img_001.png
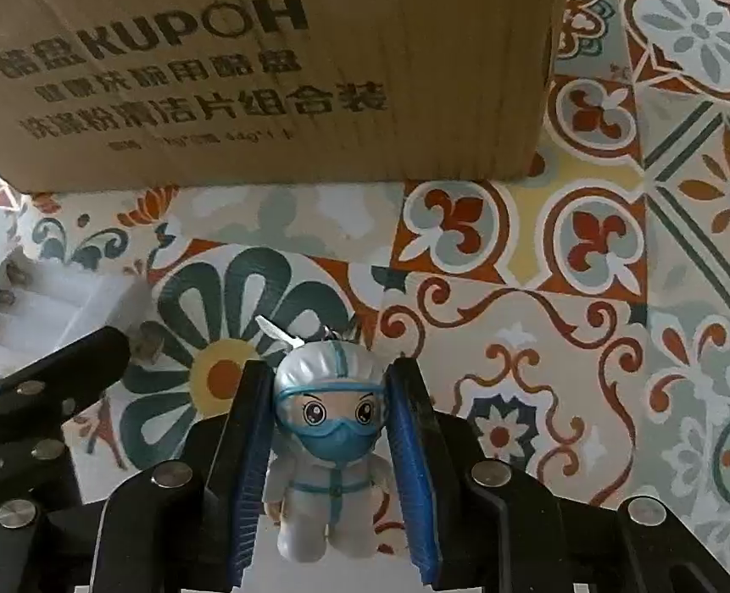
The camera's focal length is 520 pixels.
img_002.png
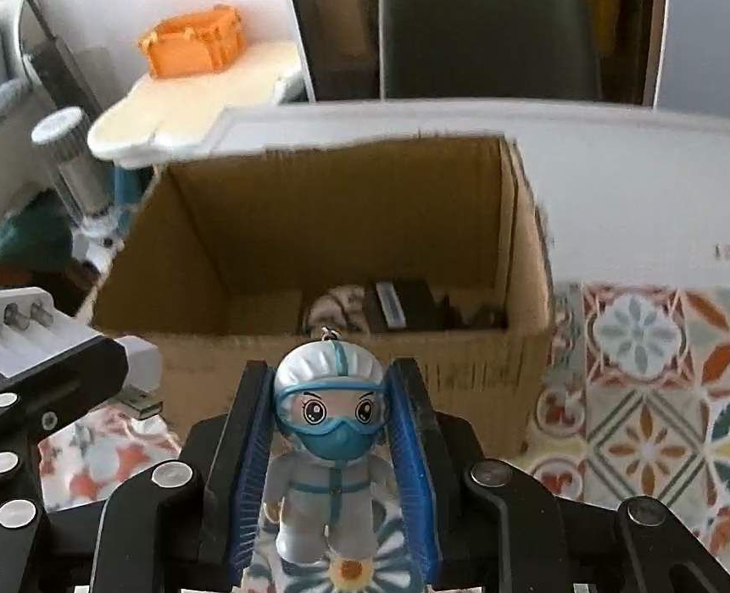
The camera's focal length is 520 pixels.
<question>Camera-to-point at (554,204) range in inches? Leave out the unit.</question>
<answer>18.9</answer>
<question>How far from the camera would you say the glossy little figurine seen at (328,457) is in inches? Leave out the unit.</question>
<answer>4.3</answer>
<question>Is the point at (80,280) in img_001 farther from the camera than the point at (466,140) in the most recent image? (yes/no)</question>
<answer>No.</answer>
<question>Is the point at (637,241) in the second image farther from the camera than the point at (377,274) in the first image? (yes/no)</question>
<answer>Yes.</answer>
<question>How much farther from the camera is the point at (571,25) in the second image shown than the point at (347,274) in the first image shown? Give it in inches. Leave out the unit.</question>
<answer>23.4</answer>
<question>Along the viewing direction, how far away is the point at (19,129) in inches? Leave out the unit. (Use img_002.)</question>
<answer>62.4</answer>
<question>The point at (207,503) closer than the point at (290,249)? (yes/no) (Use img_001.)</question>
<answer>Yes.</answer>
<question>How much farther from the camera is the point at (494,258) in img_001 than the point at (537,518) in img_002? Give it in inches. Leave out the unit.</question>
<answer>4.2</answer>
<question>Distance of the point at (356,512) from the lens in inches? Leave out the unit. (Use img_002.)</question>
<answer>4.5</answer>
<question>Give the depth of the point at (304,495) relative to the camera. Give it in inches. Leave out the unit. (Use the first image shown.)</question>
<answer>4.2</answer>
